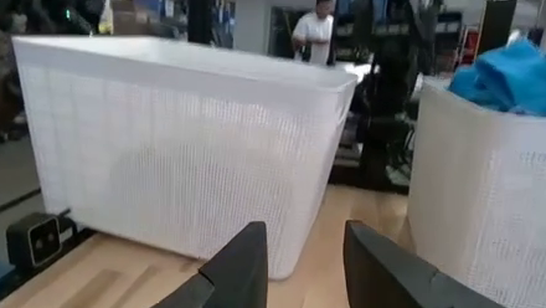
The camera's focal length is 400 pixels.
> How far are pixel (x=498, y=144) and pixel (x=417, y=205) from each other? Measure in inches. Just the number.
9.4
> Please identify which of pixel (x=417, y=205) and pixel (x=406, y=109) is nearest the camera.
pixel (x=417, y=205)
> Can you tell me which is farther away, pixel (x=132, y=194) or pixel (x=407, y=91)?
pixel (x=407, y=91)
